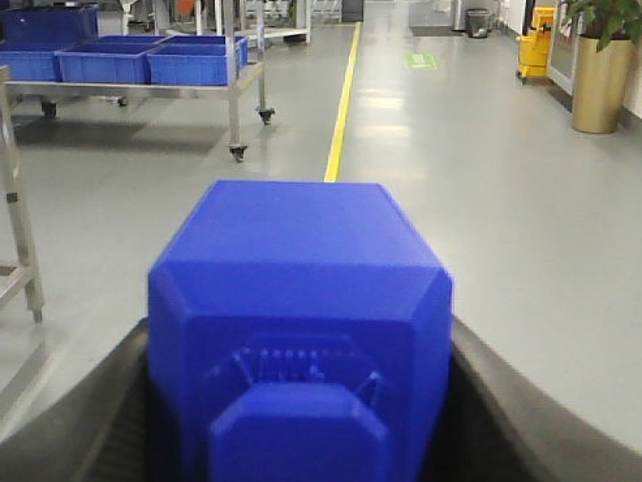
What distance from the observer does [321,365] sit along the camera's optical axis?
3.51 inches

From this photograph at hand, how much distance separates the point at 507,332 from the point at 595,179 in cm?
146.0

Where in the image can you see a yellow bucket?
[534,41]

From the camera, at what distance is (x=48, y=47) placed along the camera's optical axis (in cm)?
336.6

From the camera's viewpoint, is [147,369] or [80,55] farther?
[80,55]

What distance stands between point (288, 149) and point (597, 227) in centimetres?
158.0

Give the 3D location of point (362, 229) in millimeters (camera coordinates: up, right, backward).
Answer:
(2, 7, -110)

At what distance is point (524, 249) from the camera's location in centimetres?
241.9

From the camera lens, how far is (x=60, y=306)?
202.3cm

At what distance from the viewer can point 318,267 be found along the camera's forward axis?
0.322 feet

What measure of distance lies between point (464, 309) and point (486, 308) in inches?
2.76

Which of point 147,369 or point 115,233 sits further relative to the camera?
point 115,233

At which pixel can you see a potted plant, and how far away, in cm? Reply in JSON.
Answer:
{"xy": [608, 28], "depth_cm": 343.0}

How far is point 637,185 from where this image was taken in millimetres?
3005

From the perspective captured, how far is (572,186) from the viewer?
298.1 cm

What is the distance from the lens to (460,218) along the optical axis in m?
2.66

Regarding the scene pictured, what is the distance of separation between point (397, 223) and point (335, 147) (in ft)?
11.14

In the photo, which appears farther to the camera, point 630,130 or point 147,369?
point 630,130

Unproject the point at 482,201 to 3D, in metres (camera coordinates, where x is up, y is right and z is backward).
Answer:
(0.173, 0.698, -2.816)
